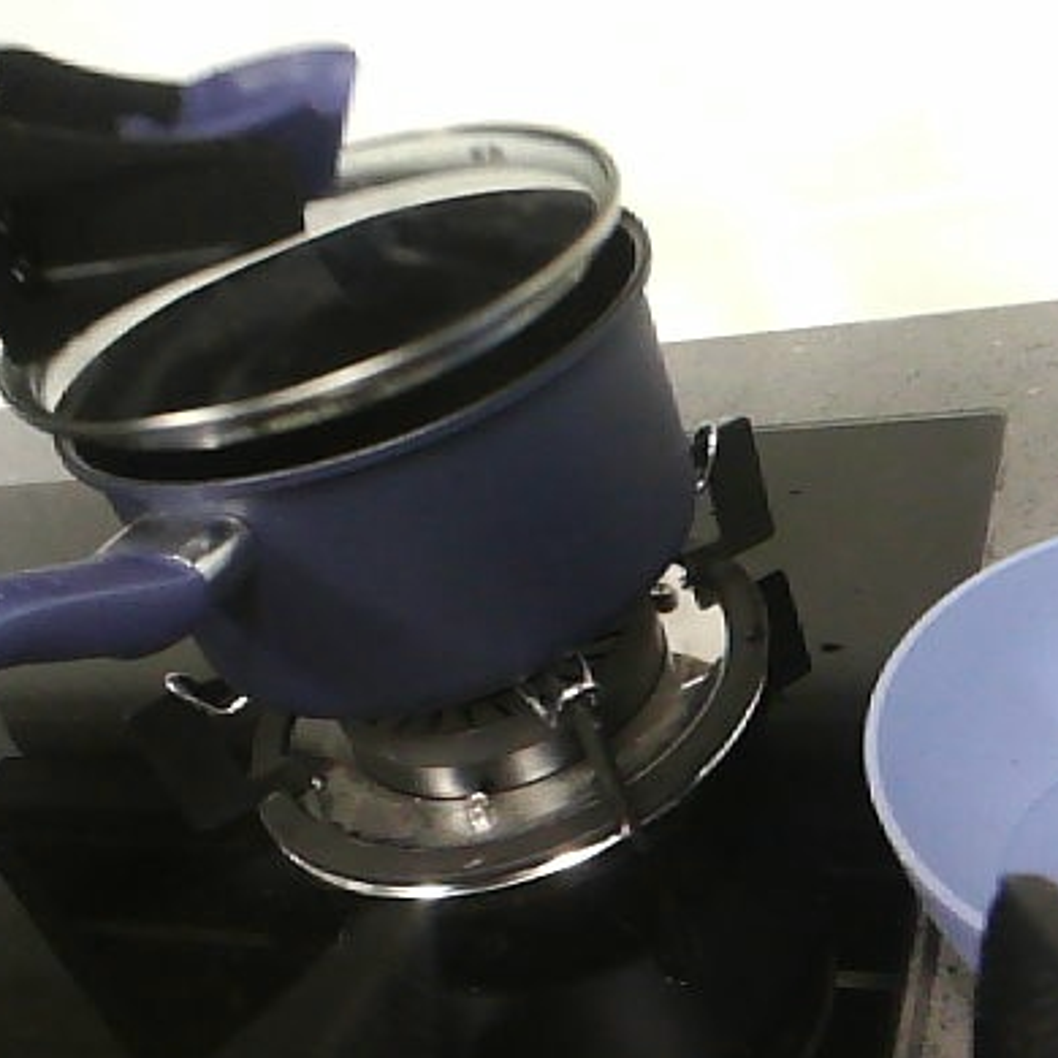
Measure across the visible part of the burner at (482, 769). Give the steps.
Physical size ≈ 16.3 cm
Opposite edges: (278, 846), (767, 664)
Size in pixels = √((767 - 278)² + (846 - 664)²) = 522 px
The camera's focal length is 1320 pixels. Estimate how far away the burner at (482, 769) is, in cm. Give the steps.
Distance = focal length × physical size / size in pixels = 1320 × 16.3 / 522 = 41.2 cm
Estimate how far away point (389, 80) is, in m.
0.60
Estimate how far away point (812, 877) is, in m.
0.36
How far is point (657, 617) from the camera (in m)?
0.44
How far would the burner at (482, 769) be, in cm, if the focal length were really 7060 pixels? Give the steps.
Distance = focal length × physical size / size in pixels = 7060 × 16.3 / 522 = 220.5 cm
